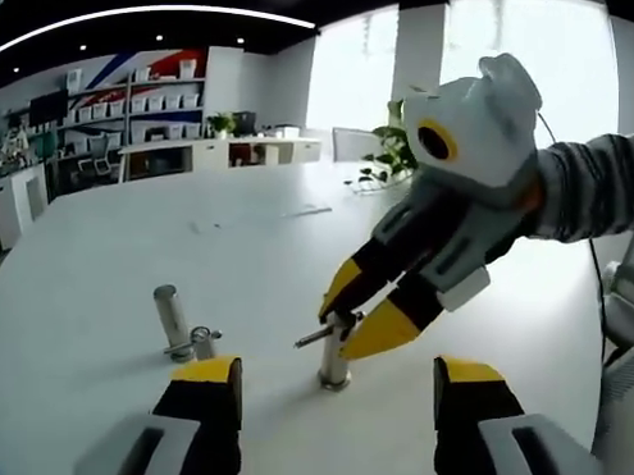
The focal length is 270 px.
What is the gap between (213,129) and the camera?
3.003 metres

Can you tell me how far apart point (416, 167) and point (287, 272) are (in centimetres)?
59.1

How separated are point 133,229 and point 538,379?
2.056 ft

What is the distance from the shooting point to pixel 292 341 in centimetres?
23.1

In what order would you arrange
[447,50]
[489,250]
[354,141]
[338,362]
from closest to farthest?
1. [489,250]
2. [338,362]
3. [354,141]
4. [447,50]

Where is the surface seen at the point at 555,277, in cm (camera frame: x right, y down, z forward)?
(44.5, 7.3, 36.0)

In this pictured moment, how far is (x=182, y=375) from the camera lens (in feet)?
0.268

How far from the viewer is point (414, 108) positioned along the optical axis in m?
0.132

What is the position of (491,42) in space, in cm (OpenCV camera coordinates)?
(166.6, -193.1, 172.7)

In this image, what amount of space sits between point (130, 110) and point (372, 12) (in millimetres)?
4205

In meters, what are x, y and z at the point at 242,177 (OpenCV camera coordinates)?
(-0.249, -0.201, 0.871)

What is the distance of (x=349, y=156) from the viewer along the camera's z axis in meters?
1.712

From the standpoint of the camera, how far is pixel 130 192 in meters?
0.653

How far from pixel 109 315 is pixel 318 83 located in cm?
464.2

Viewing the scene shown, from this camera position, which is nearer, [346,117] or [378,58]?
[378,58]

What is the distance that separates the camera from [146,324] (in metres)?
0.222

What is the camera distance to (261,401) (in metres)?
0.169

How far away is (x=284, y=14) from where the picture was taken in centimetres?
343.2

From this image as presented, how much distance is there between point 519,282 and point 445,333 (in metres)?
0.219

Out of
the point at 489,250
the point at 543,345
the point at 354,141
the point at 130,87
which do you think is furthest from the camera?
the point at 130,87

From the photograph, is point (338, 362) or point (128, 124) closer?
point (338, 362)

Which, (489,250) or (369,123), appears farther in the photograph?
(369,123)

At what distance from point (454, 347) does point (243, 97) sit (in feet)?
18.880
